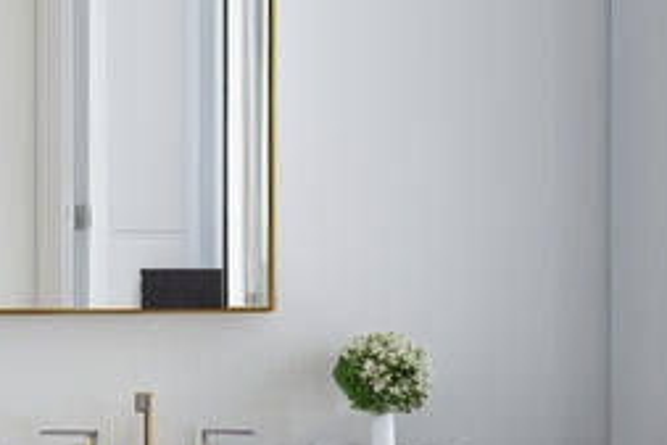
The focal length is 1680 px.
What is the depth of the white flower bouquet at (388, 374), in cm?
332.4
